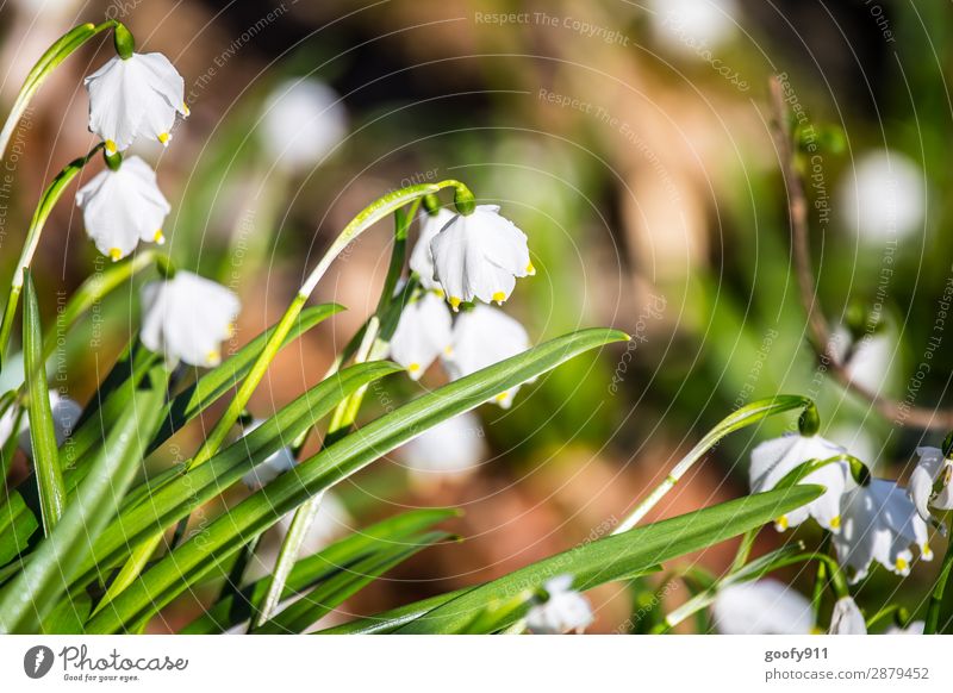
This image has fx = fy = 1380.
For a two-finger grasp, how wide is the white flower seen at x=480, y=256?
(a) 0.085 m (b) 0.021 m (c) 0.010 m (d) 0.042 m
b
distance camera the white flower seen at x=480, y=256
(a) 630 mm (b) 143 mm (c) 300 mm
c
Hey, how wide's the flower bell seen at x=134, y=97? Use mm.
22 mm
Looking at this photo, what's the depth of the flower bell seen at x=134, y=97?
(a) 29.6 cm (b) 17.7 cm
a
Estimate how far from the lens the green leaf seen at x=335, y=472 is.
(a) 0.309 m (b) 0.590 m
a
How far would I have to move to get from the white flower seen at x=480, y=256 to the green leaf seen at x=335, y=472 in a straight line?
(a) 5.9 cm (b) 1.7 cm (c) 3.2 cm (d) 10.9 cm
a
